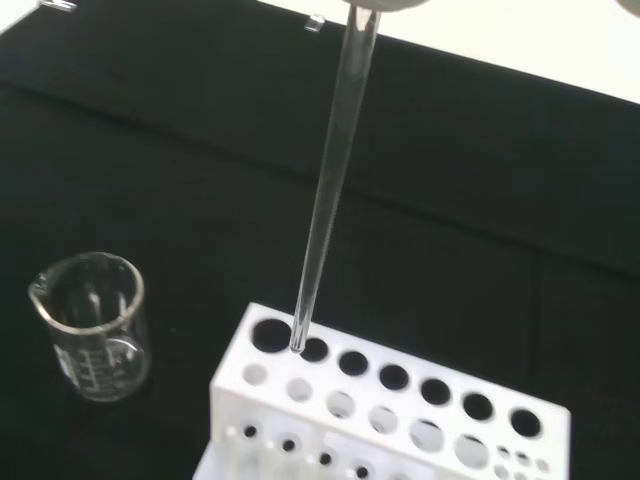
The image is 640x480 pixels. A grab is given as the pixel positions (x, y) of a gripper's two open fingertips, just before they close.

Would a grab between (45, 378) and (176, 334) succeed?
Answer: No

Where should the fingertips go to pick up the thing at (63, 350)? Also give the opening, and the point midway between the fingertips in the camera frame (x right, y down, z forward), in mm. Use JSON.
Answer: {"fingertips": [[25, 333], [158, 299]], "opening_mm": 90, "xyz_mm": [-163, 54, 438]}

